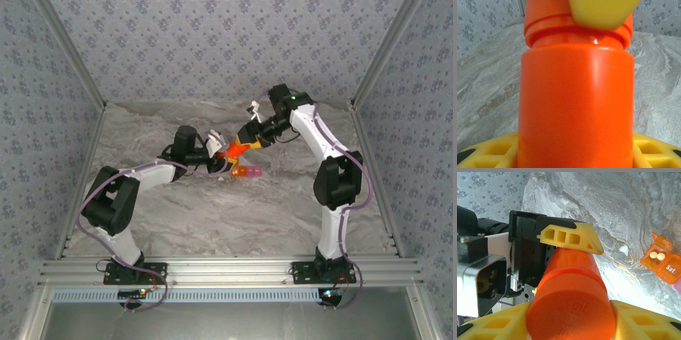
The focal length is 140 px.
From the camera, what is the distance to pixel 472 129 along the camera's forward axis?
9.77 inches

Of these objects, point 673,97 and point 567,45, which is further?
point 673,97

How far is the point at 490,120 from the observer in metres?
0.26

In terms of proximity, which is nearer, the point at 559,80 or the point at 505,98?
the point at 559,80

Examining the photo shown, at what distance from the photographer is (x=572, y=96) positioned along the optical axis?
0.05 metres

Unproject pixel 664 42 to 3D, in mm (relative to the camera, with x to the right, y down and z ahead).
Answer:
(328, -147, 474)

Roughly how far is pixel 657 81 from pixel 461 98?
45.9cm

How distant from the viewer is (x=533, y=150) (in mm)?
51

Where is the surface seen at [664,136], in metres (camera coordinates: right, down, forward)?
(0.168, 0.092, 0.242)

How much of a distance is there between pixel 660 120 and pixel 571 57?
0.947 feet

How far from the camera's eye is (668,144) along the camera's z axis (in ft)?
0.21

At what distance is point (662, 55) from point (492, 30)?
1.990 ft

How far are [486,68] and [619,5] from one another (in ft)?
1.34

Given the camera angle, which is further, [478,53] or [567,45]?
[478,53]

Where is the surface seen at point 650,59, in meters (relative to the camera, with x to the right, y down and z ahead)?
(0.234, -0.071, 0.401)

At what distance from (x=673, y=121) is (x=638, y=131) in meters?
0.08

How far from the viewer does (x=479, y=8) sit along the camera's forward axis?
45.8 cm

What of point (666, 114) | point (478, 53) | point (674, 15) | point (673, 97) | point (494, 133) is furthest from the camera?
point (674, 15)

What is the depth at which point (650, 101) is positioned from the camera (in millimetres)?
295

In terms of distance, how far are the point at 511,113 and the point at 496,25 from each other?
1.413 feet

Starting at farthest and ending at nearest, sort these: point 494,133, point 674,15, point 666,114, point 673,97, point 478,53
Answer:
point 674,15 → point 478,53 → point 673,97 → point 666,114 → point 494,133

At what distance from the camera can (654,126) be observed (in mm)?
254

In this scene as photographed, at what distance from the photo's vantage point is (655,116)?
269mm
